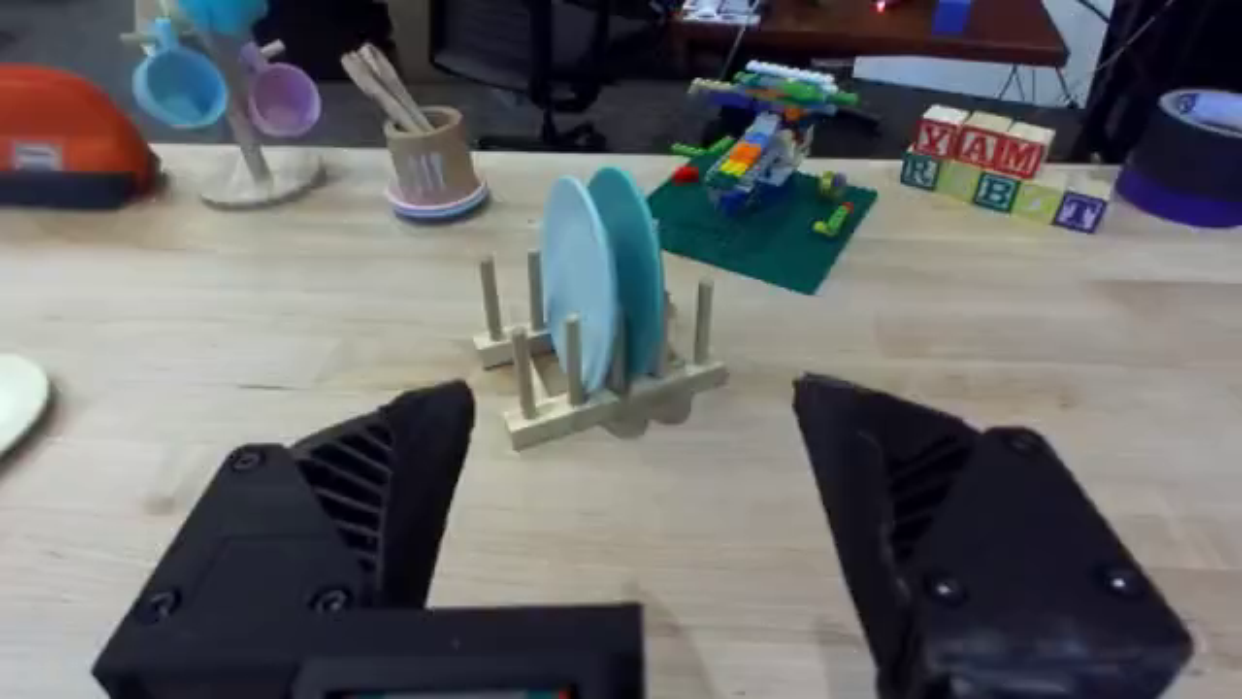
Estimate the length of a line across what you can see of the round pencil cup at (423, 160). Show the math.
Physical span ≈ 5.7 cm
Opposite edges: (395, 169), (469, 146)
Span in the image = √((469 − 395)² + (169 − 146)²) = 77 px
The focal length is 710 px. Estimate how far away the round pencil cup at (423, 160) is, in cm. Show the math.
Distance = focal length × physical span / span in the image = 710 × 5.7 / 77 = 52.6 cm
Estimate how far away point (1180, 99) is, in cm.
55.4
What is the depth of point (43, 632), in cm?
29.8
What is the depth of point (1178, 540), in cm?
32.9
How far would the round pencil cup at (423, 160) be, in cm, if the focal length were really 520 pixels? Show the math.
Distance = focal length × physical span / span in the image = 520 × 5.7 / 77 = 38.5 cm
